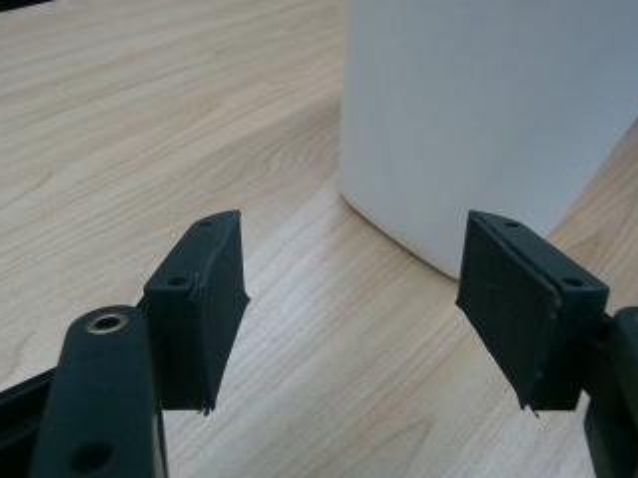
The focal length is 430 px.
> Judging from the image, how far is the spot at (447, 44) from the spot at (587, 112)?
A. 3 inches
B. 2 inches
B
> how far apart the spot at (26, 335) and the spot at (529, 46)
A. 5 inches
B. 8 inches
B
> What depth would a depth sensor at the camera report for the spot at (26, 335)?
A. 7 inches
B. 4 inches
A
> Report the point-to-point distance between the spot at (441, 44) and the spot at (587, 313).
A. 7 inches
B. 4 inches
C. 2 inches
B
